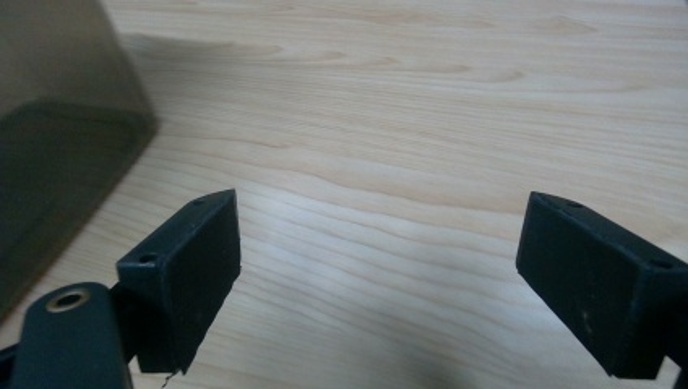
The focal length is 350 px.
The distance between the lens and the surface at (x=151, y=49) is 0.279 m.
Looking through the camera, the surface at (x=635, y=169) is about 0.167 m away.
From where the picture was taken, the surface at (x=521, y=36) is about 0.244 m away.
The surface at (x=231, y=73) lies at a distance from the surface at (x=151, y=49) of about 0.086 m.
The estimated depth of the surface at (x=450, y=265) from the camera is 0.146 m.
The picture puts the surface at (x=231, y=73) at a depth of 0.247 m.
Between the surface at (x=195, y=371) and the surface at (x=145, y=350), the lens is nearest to the surface at (x=145, y=350).
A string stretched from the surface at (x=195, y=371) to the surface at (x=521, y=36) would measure 0.275 m.
